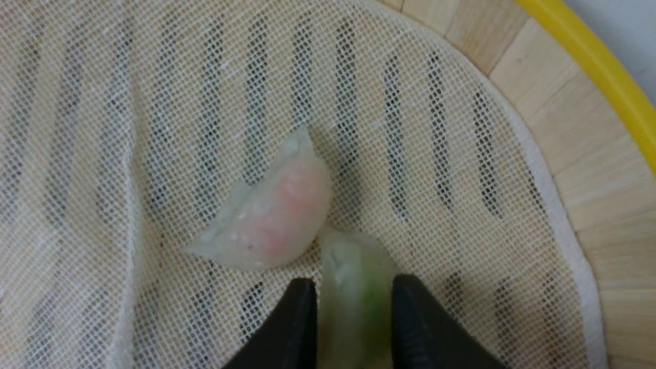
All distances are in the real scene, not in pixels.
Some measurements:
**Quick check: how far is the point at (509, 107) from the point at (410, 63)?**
3.3 cm.

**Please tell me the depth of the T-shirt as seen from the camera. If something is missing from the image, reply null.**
null

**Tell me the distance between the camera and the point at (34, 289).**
12.8 cm.

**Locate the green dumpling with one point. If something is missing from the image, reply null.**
(353, 287)

